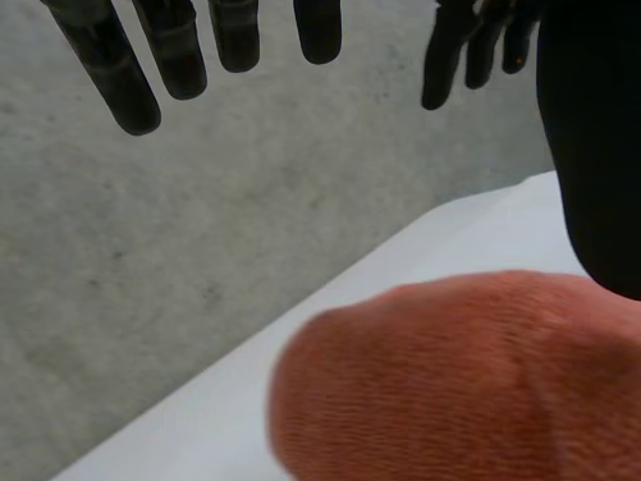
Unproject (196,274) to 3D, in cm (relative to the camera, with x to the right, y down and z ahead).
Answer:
(-15.1, 4.1, 61.4)

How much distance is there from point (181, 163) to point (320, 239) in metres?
0.224

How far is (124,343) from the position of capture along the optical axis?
0.557 m

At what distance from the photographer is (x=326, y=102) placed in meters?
0.767

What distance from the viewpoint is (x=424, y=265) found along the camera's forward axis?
22.79 inches

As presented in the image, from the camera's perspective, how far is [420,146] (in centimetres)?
87.6

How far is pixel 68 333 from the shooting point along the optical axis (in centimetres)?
52.6

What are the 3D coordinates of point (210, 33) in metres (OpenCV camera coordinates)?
(-0.146, -0.275, 0.664)

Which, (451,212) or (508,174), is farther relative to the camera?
(508,174)

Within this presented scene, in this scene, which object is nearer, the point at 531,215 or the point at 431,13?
the point at 531,215

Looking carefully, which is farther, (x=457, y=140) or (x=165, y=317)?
(x=457, y=140)

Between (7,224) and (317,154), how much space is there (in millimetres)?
408

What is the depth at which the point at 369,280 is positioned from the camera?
2.052 ft

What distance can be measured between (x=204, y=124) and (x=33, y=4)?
0.221 m

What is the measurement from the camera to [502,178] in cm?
100.8

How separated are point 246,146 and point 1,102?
28.0 cm

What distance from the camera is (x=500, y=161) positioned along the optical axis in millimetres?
1012
